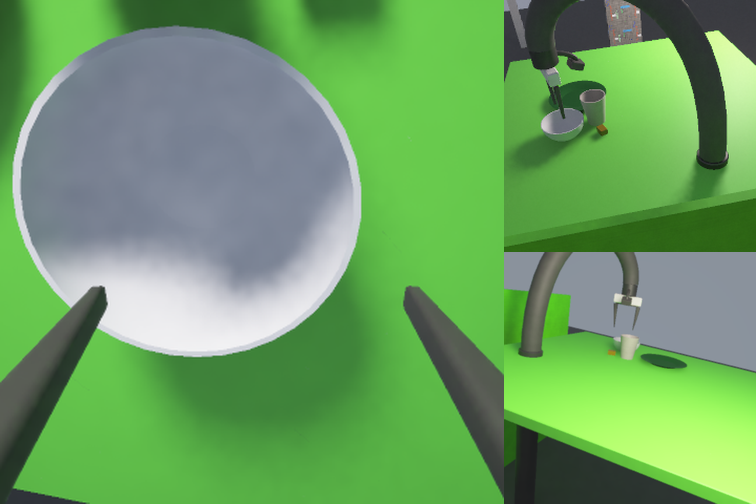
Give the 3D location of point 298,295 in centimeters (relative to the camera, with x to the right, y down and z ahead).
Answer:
(2.2, 2.1, 22.2)

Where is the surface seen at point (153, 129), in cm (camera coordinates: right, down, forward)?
(-4.8, -6.0, 22.9)

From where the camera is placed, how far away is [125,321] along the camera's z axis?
0.22 m

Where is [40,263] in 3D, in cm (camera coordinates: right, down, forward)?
(-9.0, 0.5, 20.1)

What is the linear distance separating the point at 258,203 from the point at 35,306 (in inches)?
5.80

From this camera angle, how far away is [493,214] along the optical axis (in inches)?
9.95

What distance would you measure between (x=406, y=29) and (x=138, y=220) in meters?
0.16

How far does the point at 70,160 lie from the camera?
213 mm

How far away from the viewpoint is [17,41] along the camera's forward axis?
218 millimetres

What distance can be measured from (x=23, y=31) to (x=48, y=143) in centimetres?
6.3

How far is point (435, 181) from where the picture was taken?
245 mm

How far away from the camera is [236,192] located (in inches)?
9.61

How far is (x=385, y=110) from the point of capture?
0.23m

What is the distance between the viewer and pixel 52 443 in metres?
0.33

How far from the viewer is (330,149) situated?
0.649 ft
